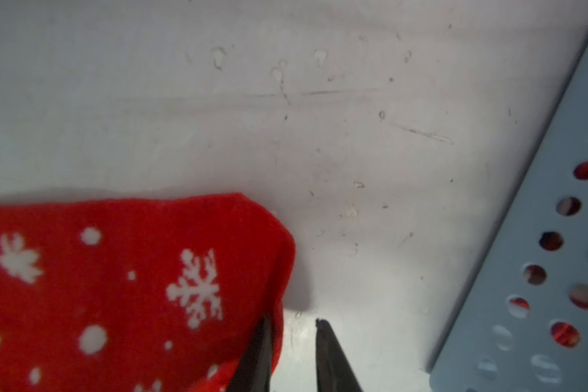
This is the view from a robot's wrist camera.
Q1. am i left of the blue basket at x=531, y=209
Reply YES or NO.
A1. YES

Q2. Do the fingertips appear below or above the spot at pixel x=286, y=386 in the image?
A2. The fingertips appear above the spot at pixel x=286, y=386 in the image.

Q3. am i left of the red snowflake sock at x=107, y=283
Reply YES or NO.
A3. NO

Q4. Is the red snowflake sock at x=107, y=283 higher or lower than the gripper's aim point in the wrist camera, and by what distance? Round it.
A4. Around 3 cm up, I think.

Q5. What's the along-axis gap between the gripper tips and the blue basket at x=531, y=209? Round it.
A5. 3 cm ahead.

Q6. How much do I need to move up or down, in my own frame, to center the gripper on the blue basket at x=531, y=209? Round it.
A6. About 3 cm up.

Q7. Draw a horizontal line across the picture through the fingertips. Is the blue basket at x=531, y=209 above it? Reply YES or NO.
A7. YES.

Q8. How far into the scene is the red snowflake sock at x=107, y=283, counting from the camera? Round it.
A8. The depth is 7 cm.

